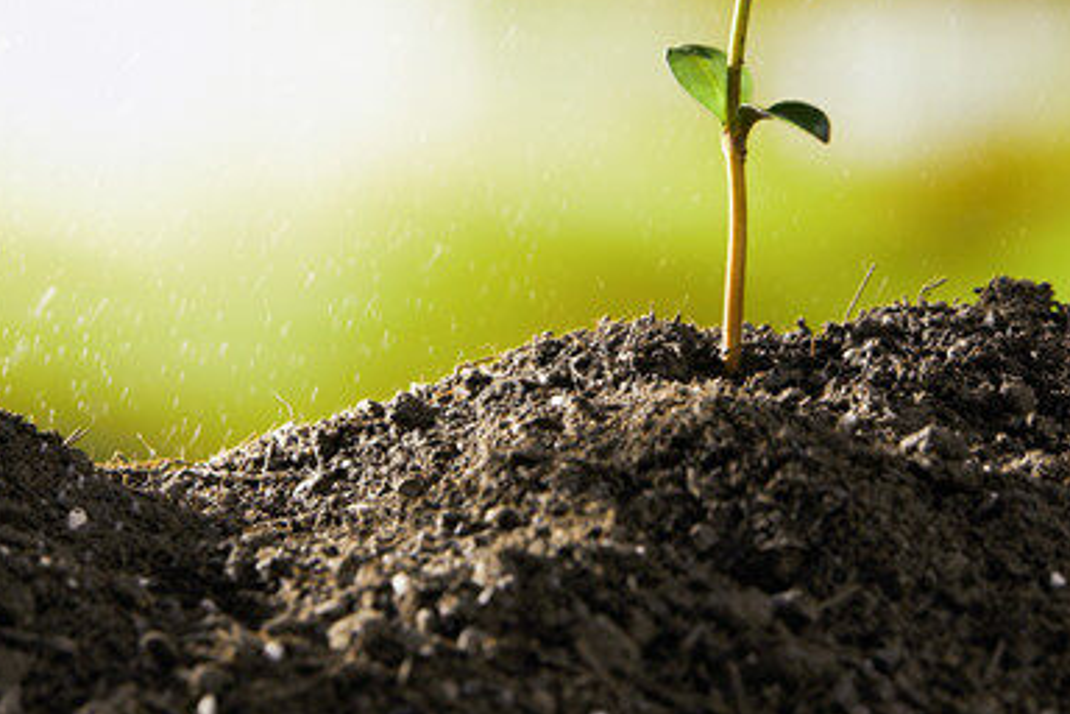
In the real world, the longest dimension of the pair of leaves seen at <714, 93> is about 2.8 centimetres.
